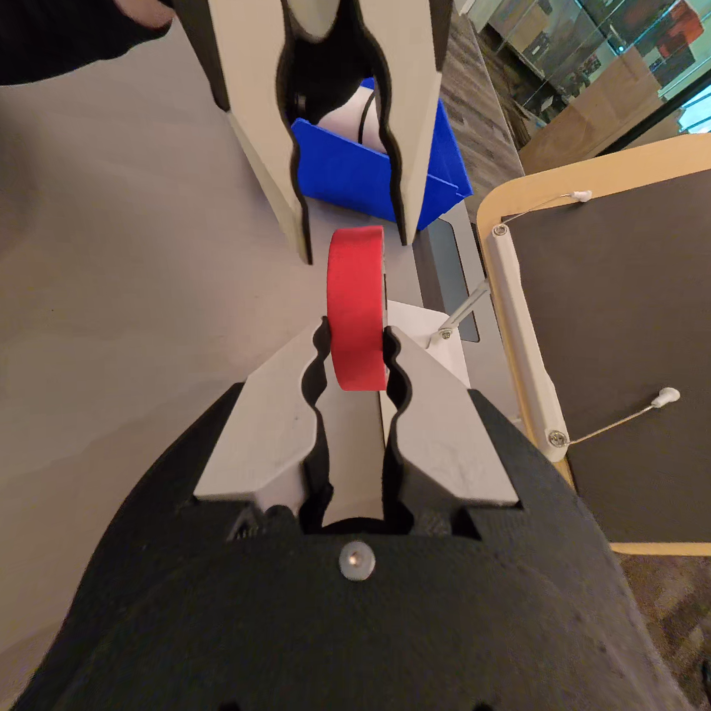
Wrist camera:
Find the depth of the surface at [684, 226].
It's roughly 25.5 centimetres from the lens.
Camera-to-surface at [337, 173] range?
Somewhere near 38.3 centimetres.
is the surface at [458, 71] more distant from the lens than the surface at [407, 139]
Yep
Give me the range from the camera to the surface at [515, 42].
Close to 369.0 centimetres.
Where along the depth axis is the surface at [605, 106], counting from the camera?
Maybe 239.0 centimetres.
